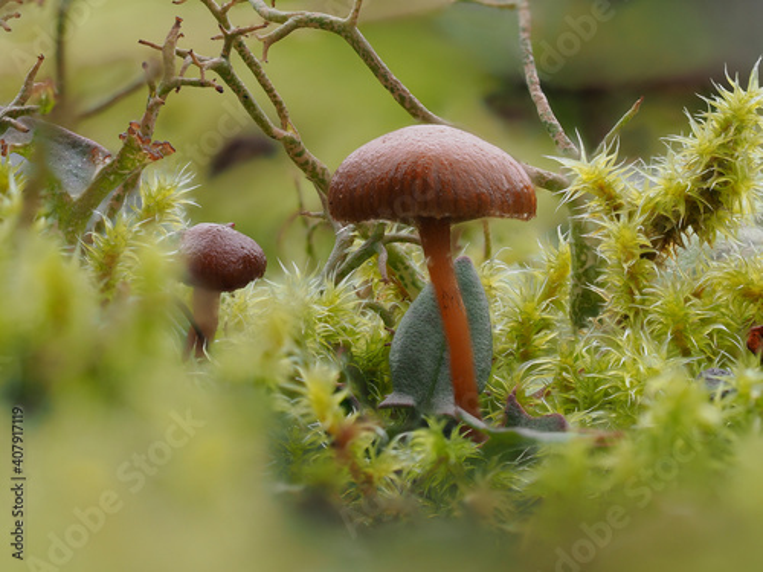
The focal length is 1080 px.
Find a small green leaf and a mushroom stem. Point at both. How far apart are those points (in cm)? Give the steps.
Small green leaf: at (432, 348), depth ≈ 11.5 cm
Mushroom stem: at (450, 311), depth ≈ 11.5 cm
Offset across the image ≈ 0.4 cm
Depth offset = 11.5 - 11.5 = 0.0 cm
Distance = √(offset across the image² + depth offset²) = √(0.4² + 0.0²) = 0.4 cm
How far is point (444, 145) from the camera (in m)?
0.114
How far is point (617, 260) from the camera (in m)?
0.136
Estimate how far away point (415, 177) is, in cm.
11.1
